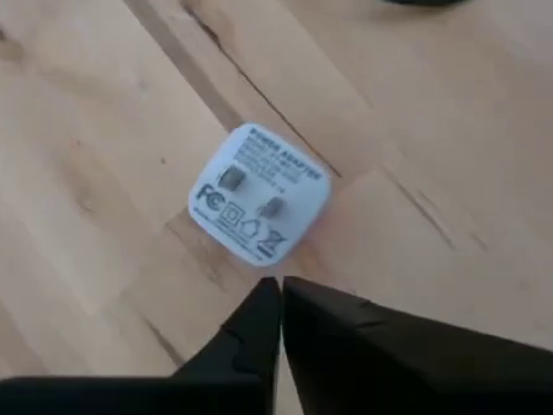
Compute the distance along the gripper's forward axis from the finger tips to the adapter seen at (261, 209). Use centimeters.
4.2 cm.
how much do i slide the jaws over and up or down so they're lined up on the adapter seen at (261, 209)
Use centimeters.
0.2 cm left, then 0.9 cm up.
